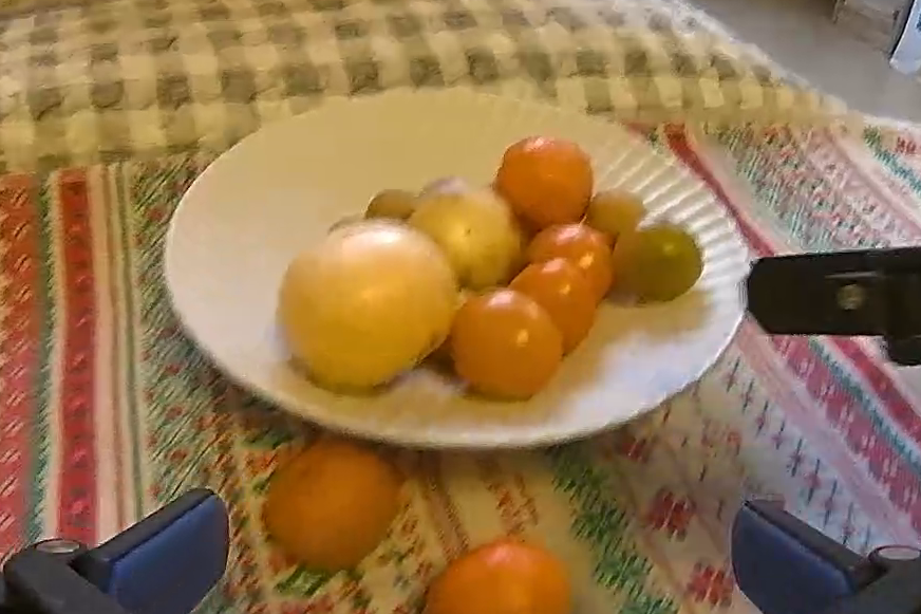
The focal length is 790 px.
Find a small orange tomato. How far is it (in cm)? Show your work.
Pixel: (577, 243)
Edges: (539, 233), (613, 273)
Apparent size = √((613 - 539)² + (273 - 233)²) = 84 px
Real size ≈ 3.1 cm
Distance = focal length × real size / apparent size = 790 × 3.1 / 84 = 29.2 cm
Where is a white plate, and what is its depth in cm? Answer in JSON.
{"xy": [295, 177], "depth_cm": 32.5}
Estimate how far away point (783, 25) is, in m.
1.80
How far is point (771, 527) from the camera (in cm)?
12.0
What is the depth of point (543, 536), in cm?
23.9
